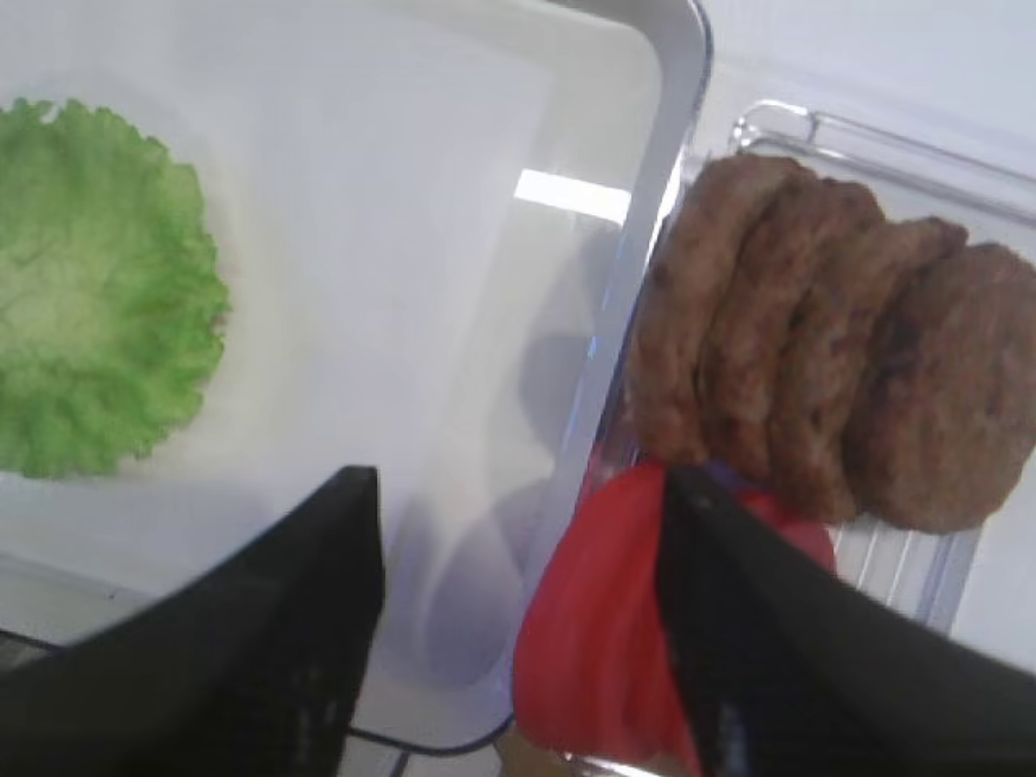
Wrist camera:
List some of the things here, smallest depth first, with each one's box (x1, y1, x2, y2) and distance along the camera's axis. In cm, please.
1. brown burger patty: [626, 155, 811, 463]; 18.2 cm
2. brown burger patty: [698, 176, 884, 481]; 18.9 cm
3. brown burger patty: [767, 219, 966, 523]; 19.4 cm
4. red tomato slice: [513, 465, 834, 774]; 19.8 cm
5. brown burger patty: [845, 244, 1036, 533]; 21.4 cm
6. green lettuce leaf: [0, 100, 228, 478]; 24.5 cm
7. clear plastic container: [588, 100, 1036, 633]; 26.5 cm

